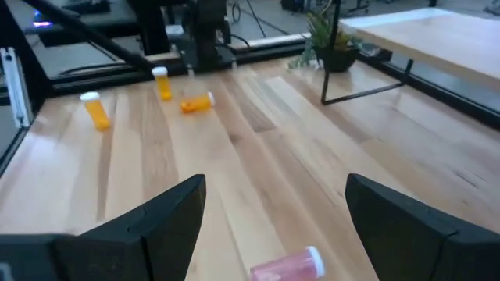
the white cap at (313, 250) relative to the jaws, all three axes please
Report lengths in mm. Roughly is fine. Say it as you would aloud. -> right: forty-four millimetres / down: one hundred sixteen millimetres / forward: eighty-two millimetres
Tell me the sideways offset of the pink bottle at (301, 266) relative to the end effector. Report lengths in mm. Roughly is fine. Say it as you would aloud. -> right: thirty-four millimetres
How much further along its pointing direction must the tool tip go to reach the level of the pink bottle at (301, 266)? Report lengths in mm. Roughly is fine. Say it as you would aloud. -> eighty-one millimetres
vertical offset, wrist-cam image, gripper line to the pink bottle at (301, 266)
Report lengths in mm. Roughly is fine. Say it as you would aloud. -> down: one hundred thirty-four millimetres
